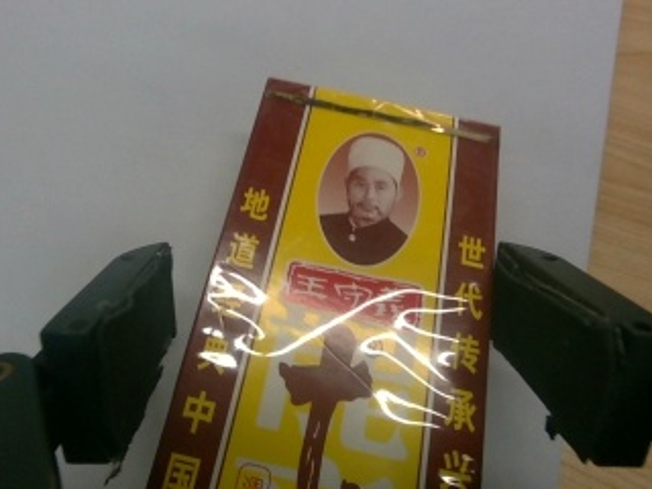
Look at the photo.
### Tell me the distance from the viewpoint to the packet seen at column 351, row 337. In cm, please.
8.8 cm

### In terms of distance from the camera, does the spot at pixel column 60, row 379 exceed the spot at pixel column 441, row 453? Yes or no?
No

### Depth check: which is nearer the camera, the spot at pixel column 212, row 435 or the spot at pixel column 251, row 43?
The spot at pixel column 212, row 435

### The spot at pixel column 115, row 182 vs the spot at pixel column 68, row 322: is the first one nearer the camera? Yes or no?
No

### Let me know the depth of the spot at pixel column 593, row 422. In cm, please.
6.9 cm

